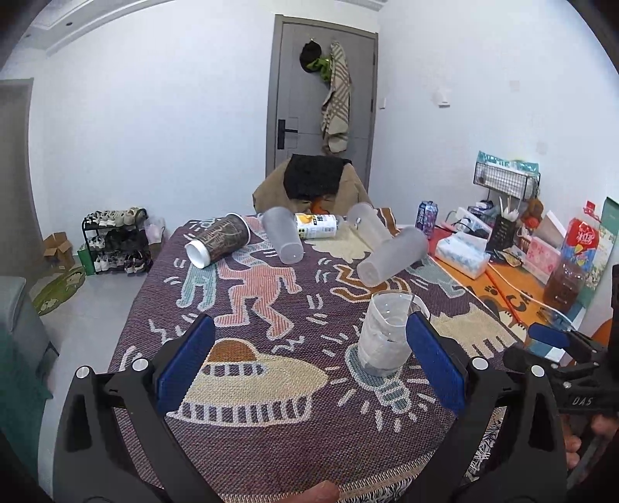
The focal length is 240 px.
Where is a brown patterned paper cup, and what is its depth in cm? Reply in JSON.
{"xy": [219, 240], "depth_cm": 48.1}
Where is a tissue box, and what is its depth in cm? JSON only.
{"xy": [462, 252], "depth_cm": 51.9}
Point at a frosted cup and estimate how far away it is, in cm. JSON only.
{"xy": [393, 255], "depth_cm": 46.4}
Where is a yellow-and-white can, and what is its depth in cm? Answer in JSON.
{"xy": [315, 226], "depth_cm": 61.1}
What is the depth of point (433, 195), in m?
1.261
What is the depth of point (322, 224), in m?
0.615
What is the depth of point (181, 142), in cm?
149.6
